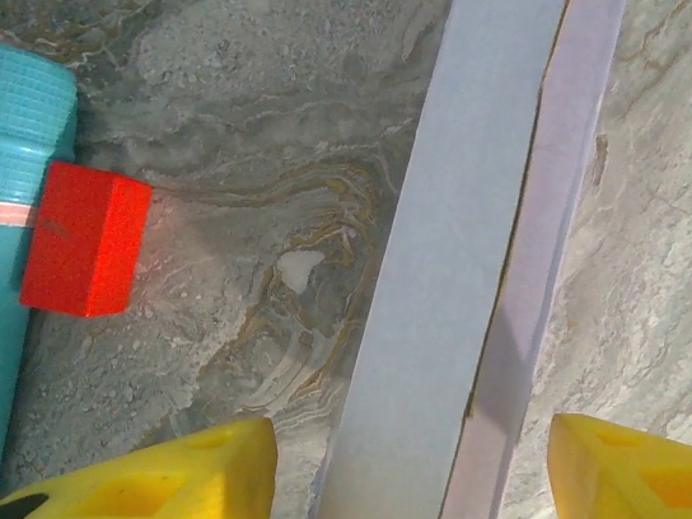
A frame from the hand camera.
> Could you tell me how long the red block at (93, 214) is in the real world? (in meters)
0.059 m
